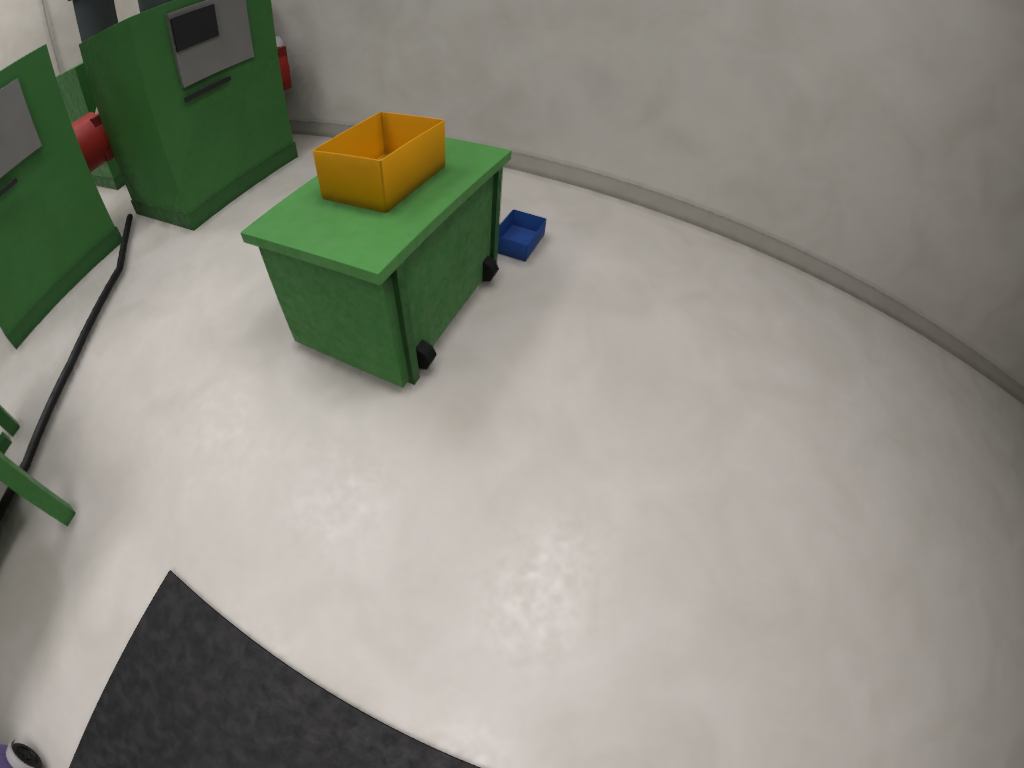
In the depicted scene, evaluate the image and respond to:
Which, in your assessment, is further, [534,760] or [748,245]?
[748,245]

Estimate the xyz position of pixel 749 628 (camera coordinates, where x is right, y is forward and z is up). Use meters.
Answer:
(0.723, 1.100, -0.745)

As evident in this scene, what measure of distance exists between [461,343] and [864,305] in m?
2.404

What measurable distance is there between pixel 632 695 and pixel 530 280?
1627mm

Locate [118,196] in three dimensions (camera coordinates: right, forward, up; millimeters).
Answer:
(-3229, 2465, 1538)

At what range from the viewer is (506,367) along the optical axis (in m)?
1.636

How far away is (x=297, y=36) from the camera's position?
2.247 meters

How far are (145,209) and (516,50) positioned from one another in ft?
8.482

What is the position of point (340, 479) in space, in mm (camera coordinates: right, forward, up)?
(-539, 1324, -300)

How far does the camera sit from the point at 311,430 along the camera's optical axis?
1418 mm

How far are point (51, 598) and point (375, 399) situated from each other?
5.037 ft

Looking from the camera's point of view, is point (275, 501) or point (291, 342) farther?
point (291, 342)

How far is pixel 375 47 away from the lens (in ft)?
7.226

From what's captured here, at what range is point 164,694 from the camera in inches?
32.02

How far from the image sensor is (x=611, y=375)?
164.8cm

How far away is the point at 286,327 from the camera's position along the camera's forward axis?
1.688 meters

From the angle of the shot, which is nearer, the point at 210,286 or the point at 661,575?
the point at 661,575

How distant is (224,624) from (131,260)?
225.5cm

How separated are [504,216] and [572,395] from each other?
115.5cm

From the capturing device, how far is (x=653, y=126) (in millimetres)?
2048

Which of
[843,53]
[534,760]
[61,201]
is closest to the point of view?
[534,760]

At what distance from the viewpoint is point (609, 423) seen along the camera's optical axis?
1521 millimetres

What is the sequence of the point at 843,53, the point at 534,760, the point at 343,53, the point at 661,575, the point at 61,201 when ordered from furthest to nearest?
the point at 343,53 → the point at 61,201 → the point at 843,53 → the point at 661,575 → the point at 534,760
